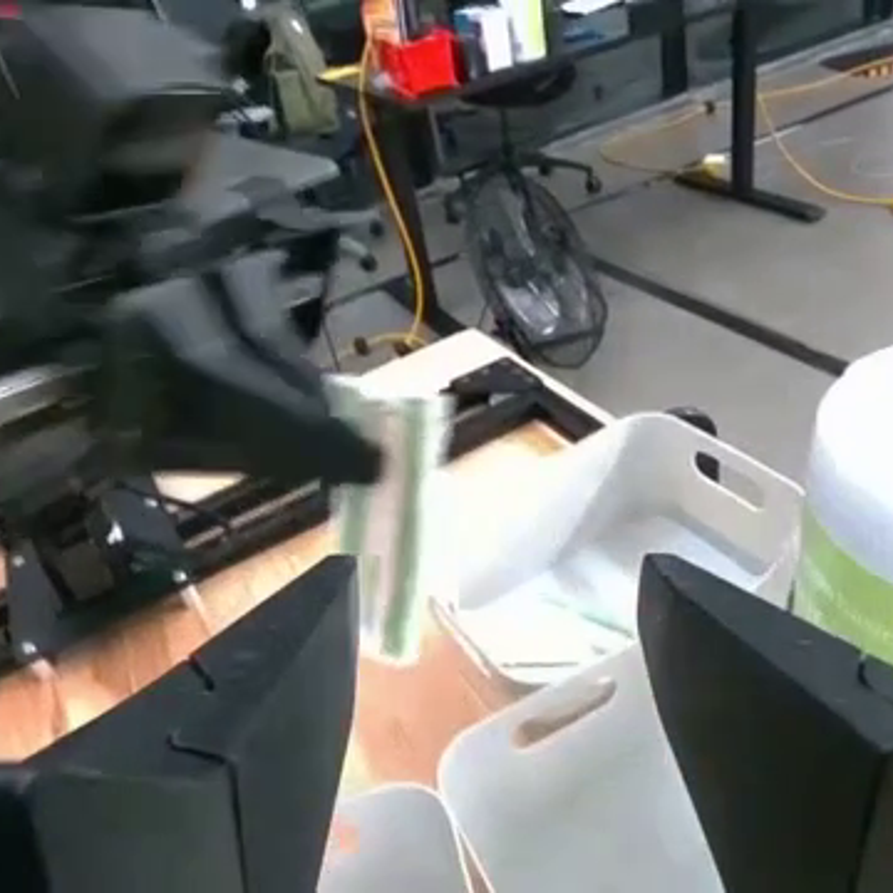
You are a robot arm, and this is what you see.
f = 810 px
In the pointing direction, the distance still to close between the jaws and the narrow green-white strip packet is 11.3 centimetres.
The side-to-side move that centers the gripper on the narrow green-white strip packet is 2.4 centimetres left.
